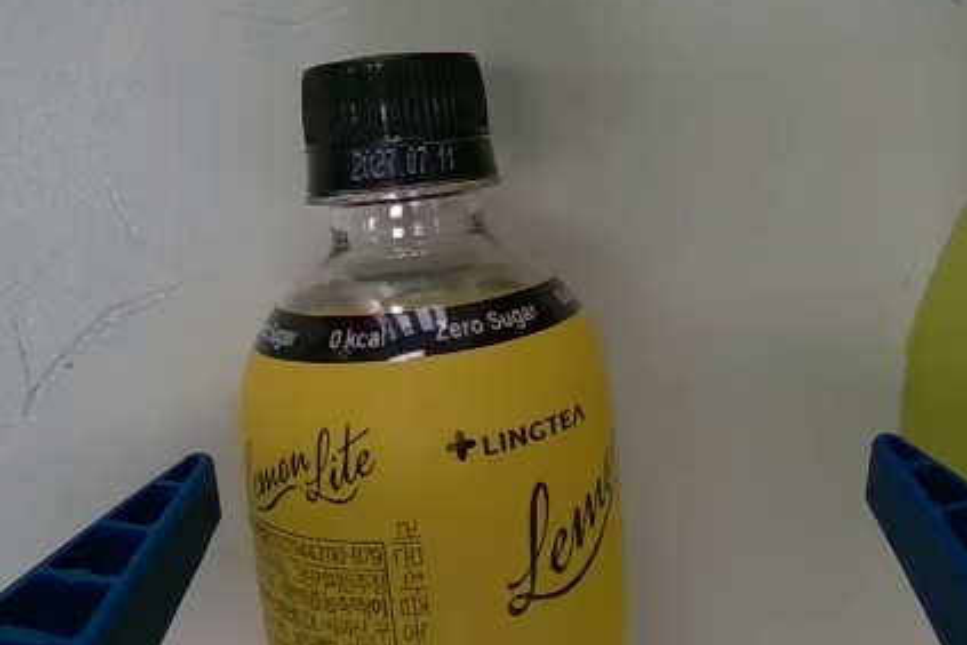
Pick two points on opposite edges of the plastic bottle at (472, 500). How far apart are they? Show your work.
Physical size ~ 5.8 cm
Edge pixels: (249, 524), (617, 486)
Size in the image = sqrt((617 - 249)**2 + (524 - 486)**2) = 370 px
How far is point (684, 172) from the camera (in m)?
0.204
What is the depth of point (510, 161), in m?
0.191
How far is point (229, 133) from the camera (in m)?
0.173
